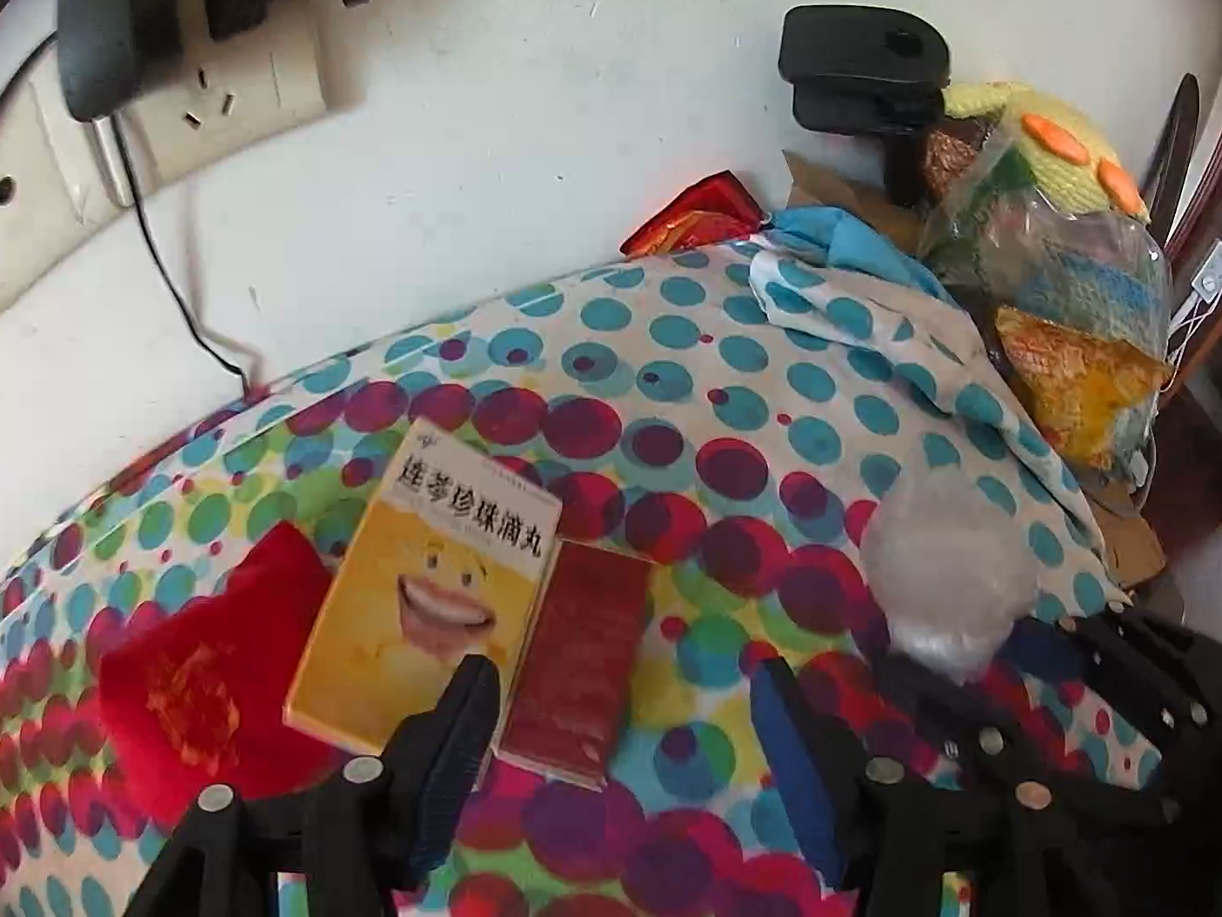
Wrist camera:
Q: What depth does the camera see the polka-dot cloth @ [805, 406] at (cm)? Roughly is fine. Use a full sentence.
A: The estimated depth of the polka-dot cloth @ [805, 406] from the camera is 22 cm.
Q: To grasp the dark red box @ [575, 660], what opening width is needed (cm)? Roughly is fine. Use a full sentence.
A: The width of the dark red box @ [575, 660] is 3 cm.
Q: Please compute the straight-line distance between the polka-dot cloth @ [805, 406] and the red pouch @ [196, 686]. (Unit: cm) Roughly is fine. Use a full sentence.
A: The direct distance between the polka-dot cloth @ [805, 406] and the red pouch @ [196, 686] works out to 24 cm.
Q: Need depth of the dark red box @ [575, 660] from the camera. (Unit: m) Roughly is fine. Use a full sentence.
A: Along the camera's viewing axis, the dark red box @ [575, 660] is 0.13 m out.
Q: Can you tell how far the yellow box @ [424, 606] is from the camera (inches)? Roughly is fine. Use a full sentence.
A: The depth of the yellow box @ [424, 606] is 5 in.
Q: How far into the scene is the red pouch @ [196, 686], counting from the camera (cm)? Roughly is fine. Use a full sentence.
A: In camera coordinates, the red pouch @ [196, 686] has a depth of 10 cm.
